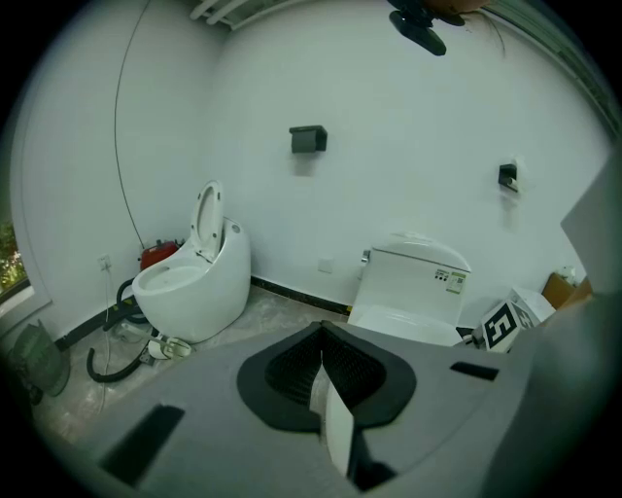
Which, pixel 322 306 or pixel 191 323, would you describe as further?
pixel 322 306

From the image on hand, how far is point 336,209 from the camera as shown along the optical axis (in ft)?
2.554

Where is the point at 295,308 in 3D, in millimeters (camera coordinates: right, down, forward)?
(-138, 423, 990)

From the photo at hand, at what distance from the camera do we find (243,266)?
75.6 centimetres

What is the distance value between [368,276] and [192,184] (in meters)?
1.519

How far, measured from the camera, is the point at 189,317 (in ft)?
1.695

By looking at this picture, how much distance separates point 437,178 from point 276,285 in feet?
4.009

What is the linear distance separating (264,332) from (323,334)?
2.829 ft

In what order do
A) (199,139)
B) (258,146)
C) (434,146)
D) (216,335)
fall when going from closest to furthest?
(434,146)
(216,335)
(258,146)
(199,139)

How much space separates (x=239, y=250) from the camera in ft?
2.343

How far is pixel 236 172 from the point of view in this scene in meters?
0.922

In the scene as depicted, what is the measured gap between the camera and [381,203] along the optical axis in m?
0.692

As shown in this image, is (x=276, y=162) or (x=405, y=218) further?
(x=276, y=162)

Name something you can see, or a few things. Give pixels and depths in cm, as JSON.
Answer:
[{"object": "toilet", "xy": [414, 292], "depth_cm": 44.3}]

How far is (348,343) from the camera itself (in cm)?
7.6

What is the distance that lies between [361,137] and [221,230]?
0.822 metres

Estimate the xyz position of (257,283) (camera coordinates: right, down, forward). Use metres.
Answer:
(-0.491, 0.289, 1.166)

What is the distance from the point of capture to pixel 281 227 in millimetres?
928
